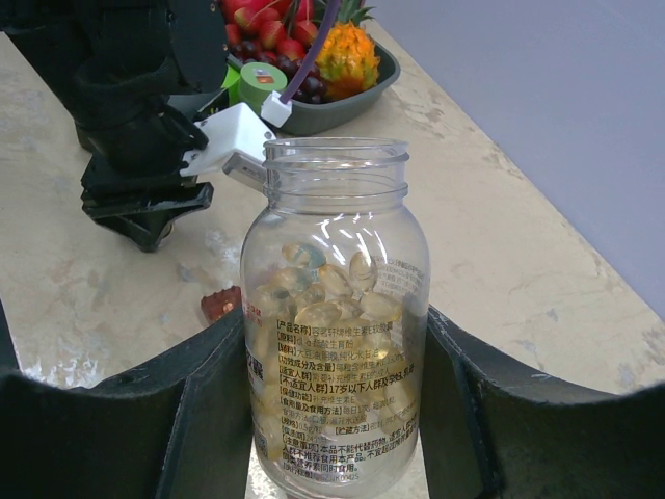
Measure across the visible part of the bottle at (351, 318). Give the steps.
Actual span ≈ 4.6 cm
Opposite edges: (244, 318), (426, 318)
Span in pixels = 426 − 244 = 182 px
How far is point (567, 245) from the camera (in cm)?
60.5
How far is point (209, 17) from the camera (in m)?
0.23
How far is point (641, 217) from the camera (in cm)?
56.4
